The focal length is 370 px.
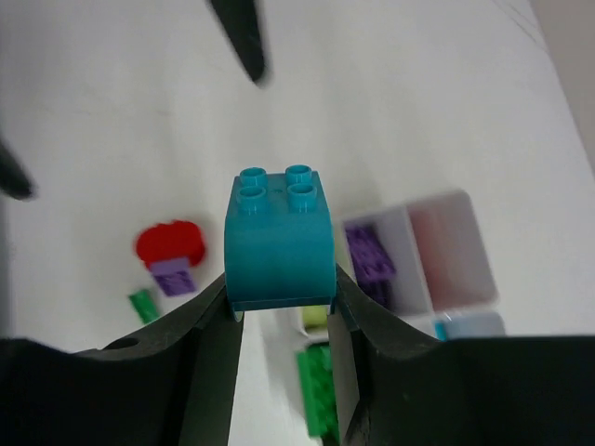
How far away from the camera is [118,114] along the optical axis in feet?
1.305

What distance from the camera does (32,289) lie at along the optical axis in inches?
13.70

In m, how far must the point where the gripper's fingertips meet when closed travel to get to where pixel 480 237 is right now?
0.202

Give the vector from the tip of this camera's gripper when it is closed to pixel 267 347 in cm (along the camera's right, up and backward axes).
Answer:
(-2.7, -10.4, -22.2)

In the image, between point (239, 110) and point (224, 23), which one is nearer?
point (224, 23)

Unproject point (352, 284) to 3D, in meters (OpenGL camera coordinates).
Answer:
(0.017, -0.019, -0.116)

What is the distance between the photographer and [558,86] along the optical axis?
1.657 feet

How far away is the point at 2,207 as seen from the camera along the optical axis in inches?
14.15

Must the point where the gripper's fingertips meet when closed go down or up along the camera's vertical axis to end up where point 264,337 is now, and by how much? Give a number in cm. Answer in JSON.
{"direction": "down", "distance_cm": 9.5}

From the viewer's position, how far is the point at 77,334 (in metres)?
0.346

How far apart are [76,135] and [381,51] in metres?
0.376

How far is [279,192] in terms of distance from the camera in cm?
12.6

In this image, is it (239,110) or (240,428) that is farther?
(239,110)

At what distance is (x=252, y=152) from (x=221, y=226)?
3.57 inches

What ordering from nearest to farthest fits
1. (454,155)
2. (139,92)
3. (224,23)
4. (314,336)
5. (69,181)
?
(224,23) < (314,336) < (69,181) < (139,92) < (454,155)

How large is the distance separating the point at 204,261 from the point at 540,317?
0.390 m

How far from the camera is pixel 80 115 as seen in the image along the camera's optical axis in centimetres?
39.1

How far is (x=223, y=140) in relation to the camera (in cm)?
41.1

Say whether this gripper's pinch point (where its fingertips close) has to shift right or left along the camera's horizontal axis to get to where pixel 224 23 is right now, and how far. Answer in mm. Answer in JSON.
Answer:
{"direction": "left", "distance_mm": 24}

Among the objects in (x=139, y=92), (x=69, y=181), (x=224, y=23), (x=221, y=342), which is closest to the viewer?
(x=221, y=342)

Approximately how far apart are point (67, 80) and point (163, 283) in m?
0.257

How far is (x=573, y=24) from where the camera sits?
47.8 centimetres

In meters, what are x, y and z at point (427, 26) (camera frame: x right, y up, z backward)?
(0.173, 0.270, -0.493)

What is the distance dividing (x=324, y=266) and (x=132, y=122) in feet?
1.208

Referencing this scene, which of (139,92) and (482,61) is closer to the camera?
(139,92)

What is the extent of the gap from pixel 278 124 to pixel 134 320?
260 millimetres

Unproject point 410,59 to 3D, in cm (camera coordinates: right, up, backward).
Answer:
(14.5, 21.7, -47.6)
